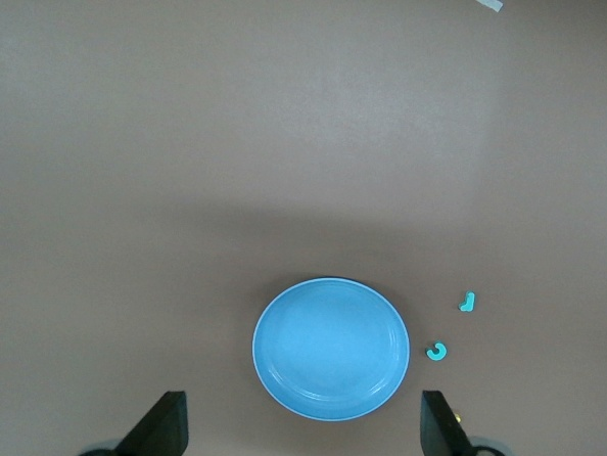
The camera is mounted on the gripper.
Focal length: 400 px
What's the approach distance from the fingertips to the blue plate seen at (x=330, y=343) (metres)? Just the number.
0.346
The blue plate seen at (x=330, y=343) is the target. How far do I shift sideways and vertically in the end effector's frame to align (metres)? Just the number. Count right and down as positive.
0.010, 0.090
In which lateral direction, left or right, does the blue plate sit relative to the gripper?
right
